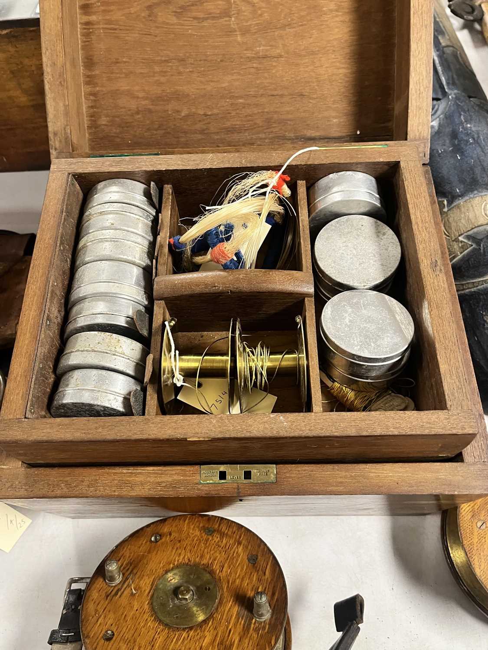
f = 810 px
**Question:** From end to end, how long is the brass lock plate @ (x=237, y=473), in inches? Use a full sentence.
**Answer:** The estimate for the length of the brass lock plate @ (x=237, y=473) is 1.9 in.

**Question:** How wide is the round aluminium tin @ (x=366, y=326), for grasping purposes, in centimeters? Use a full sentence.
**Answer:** The round aluminium tin @ (x=366, y=326) is roughly 6.4 cm across.

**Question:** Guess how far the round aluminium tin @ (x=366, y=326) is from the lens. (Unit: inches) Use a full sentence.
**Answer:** Measured from the camera, the round aluminium tin @ (x=366, y=326) is 22.0 in away.

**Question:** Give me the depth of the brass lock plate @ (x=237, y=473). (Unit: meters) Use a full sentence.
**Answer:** From where the picture was taken, the brass lock plate @ (x=237, y=473) is about 0.532 m away.

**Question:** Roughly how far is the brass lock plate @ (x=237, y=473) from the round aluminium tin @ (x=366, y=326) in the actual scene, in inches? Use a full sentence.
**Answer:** A straight line from the brass lock plate @ (x=237, y=473) to the round aluminium tin @ (x=366, y=326) would be 5.2 in long.

